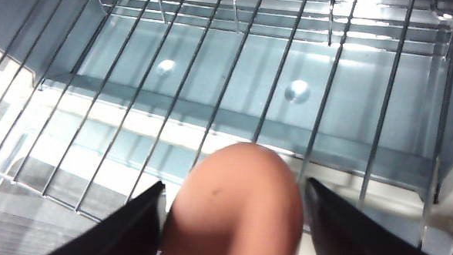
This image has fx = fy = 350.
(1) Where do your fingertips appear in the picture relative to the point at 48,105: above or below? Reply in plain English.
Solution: In the picture, the fingertips are below the point at 48,105.
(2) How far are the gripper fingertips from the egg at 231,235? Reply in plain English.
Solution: Straight-line range from the fingertips to the egg at 231,235: 0.029 m.
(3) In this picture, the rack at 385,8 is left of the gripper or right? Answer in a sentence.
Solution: Aligning the TCP with the rack at 385,8 requires a shift to the right.
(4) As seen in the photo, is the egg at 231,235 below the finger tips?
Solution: Yes.
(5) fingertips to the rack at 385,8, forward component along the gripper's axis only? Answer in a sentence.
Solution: In the gripper's forward direction, the gap from the tips to the rack at 385,8 measures 0.119 m.
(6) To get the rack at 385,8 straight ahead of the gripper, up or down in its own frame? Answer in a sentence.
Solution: To aim directly at the rack at 385,8, the end effector must shift, in its own frame, up.
